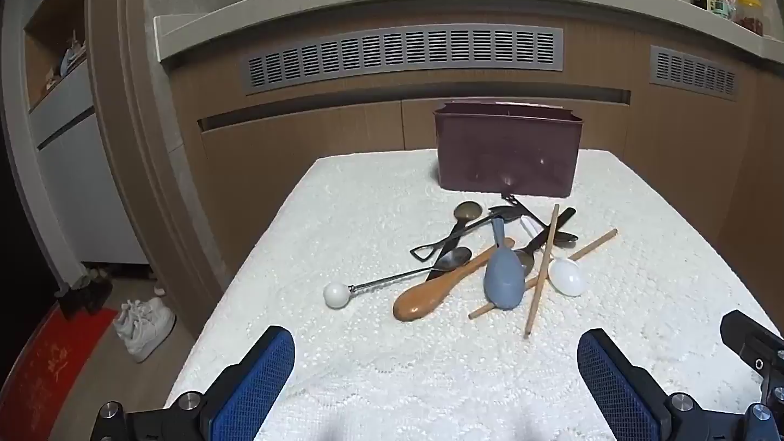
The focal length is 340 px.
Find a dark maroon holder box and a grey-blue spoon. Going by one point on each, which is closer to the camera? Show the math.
Dark maroon holder box: pixel (507, 149), depth ≈ 40.0 cm
Grey-blue spoon: pixel (503, 277), depth ≈ 26.9 cm
Depths: 26.9 < 40.0
Closer to the camera: grey-blue spoon
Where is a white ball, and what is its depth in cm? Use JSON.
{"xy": [338, 295], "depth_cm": 26.5}
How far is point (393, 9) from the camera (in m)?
0.471
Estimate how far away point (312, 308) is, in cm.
26.7
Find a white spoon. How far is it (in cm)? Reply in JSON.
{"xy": [567, 276], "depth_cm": 28.0}
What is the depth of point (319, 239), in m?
0.359
